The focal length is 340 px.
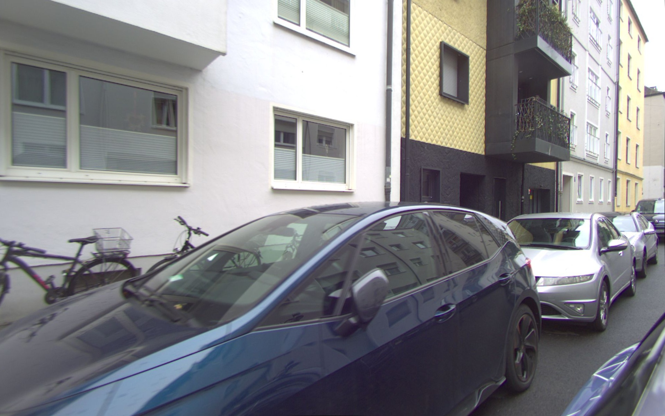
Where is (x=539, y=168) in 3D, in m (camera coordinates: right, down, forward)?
(8.54, -1.40, 13.90)

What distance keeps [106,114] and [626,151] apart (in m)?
32.9

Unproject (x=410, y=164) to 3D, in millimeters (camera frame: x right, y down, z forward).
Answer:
(1936, -889, 8105)

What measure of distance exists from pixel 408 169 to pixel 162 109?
207 inches

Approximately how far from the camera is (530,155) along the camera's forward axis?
11.3 m

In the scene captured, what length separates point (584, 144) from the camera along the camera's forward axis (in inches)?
719

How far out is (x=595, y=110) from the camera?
64.4ft

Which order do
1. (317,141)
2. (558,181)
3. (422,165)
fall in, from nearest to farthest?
(422,165)
(317,141)
(558,181)

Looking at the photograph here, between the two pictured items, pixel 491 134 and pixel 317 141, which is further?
pixel 491 134

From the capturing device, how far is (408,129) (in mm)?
8094

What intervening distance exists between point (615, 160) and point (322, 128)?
80.2ft

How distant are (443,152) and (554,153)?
4.28 metres

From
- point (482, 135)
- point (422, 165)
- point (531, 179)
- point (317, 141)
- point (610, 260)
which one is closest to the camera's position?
point (610, 260)

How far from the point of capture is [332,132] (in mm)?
9261

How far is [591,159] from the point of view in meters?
18.8

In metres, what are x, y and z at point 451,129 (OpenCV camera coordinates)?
(3.44, -2.00, 9.58)

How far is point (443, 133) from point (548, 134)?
3738mm

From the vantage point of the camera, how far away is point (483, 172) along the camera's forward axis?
11.0 metres

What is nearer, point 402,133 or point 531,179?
point 402,133

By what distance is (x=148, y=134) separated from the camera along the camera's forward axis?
4726 millimetres

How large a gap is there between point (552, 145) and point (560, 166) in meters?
5.86

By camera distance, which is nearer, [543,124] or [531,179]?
[543,124]

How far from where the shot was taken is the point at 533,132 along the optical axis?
10.0 m
